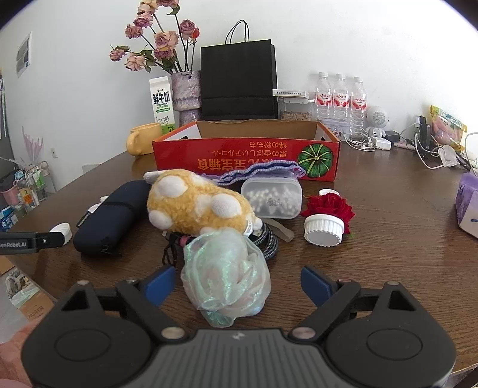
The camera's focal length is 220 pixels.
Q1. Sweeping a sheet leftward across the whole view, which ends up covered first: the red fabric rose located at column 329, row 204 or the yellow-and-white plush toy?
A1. The red fabric rose.

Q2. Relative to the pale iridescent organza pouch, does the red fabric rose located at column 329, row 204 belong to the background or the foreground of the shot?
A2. The background.

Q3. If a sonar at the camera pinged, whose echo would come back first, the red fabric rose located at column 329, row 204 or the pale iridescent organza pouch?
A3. The pale iridescent organza pouch.

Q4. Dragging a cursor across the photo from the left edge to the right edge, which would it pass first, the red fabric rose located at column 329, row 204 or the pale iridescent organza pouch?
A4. The pale iridescent organza pouch.

